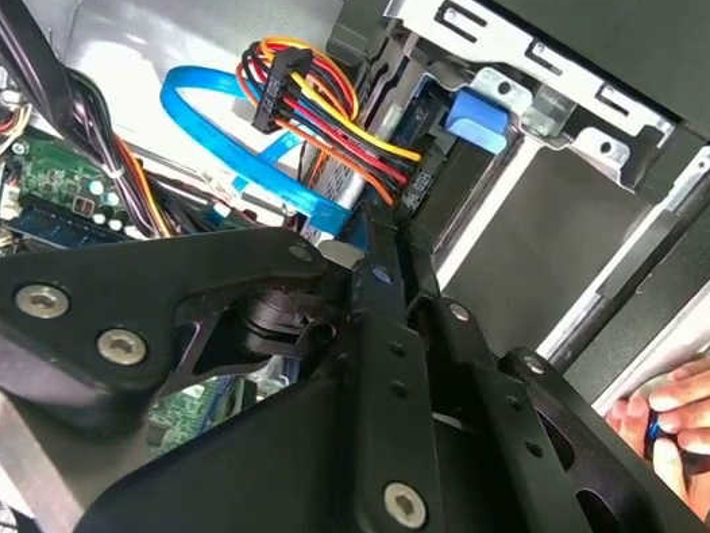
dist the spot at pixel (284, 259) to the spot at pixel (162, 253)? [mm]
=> 25 mm
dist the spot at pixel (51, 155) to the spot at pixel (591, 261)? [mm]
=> 273 mm
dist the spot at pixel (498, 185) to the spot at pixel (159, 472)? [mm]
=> 130 mm
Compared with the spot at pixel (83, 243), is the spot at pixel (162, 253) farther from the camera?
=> no
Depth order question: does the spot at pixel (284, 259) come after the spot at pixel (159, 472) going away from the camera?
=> yes
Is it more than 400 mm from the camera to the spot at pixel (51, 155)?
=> no
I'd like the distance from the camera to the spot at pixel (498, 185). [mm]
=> 161 mm
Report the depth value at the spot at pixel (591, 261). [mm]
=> 186 mm
